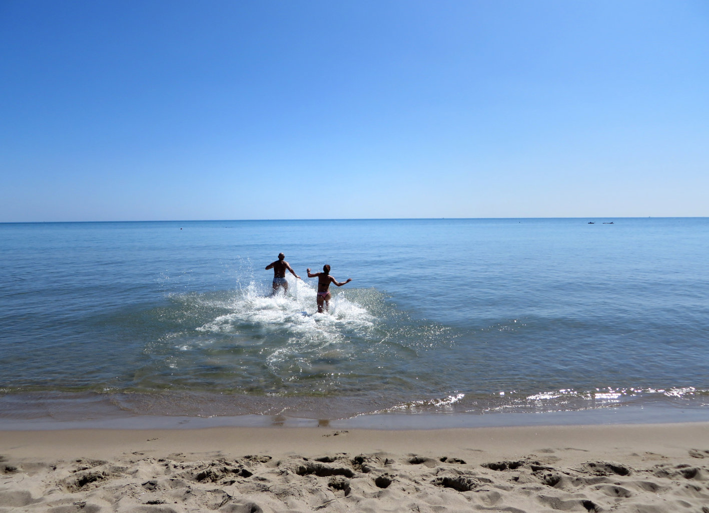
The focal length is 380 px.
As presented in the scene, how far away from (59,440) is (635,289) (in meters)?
20.8

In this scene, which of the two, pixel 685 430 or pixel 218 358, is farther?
pixel 218 358

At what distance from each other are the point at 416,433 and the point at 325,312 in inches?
307

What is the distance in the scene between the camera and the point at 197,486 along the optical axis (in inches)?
167

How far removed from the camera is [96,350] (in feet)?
31.7

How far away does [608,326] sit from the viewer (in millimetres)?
11586

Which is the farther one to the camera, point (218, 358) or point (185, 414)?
point (218, 358)

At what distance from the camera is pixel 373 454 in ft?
16.9

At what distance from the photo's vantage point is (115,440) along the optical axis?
5.67 m

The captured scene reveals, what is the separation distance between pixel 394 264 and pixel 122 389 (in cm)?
2169

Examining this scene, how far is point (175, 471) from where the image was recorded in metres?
4.59

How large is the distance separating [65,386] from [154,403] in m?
2.22

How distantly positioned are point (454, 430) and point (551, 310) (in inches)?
369

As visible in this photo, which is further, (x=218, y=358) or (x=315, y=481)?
(x=218, y=358)

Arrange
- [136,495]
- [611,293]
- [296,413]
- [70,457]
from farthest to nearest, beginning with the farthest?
[611,293] → [296,413] → [70,457] → [136,495]

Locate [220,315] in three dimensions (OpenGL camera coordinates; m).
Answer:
(-4.62, -2.03, -13.21)

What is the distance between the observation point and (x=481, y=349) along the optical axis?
9.80 meters

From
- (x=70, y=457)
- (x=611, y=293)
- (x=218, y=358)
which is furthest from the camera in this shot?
(x=611, y=293)

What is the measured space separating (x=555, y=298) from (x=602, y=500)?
12.9 m

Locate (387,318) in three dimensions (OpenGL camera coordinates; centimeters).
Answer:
(112, -209, -1293)

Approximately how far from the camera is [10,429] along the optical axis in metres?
5.97

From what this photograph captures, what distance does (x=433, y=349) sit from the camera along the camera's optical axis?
9828 millimetres

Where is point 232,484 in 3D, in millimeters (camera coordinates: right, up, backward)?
(-1377, -2565, -4309)
